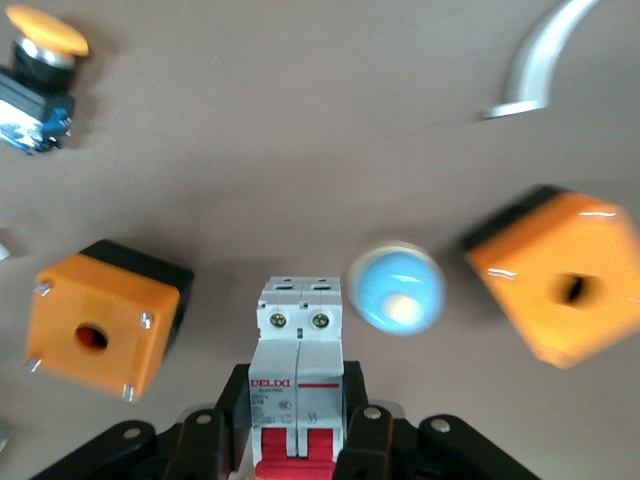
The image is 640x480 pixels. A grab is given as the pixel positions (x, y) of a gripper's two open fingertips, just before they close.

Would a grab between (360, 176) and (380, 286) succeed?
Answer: No

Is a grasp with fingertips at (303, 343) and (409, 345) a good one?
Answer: No

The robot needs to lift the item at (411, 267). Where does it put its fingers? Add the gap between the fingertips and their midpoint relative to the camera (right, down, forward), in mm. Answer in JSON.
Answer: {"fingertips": [[339, 273], [442, 301]], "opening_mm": 79, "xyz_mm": [50, 33, 281]}

